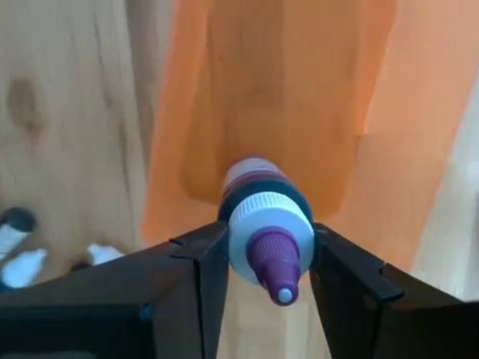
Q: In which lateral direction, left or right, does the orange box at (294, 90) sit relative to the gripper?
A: right
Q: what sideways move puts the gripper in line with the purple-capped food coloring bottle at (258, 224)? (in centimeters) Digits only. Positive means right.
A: -0.5
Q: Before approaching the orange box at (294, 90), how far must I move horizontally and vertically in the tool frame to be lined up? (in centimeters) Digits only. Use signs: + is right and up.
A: 2.0, 3.9
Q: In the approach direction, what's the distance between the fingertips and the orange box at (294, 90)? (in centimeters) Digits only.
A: 10.1
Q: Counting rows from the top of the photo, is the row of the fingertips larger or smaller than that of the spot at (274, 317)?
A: smaller
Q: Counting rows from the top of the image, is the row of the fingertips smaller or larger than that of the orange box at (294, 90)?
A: larger
